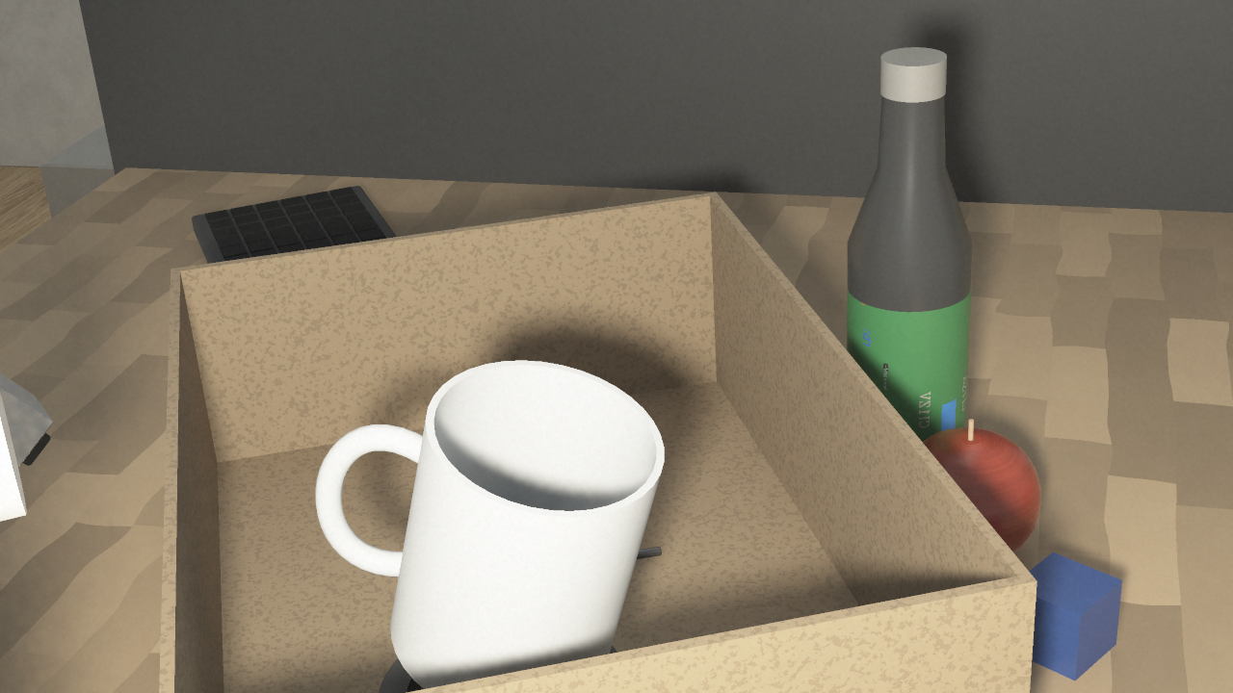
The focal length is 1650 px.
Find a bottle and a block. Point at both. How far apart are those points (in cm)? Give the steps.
Bottle: at (912, 255), depth ≈ 77.4 cm
Block: at (1073, 615), depth ≈ 69.9 cm
Gap across the image ≈ 16.6 cm
Depth gap = 77.4 - 69.9 = 7.5 cm
Total distance = √(gap across the image² + depth gap²) = √(16.6² + 7.5²) = 18.2 cm
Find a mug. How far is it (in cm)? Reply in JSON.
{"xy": [495, 551], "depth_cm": 57.7}
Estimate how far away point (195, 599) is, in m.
0.669
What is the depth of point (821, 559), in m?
0.801
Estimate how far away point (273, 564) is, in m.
0.825
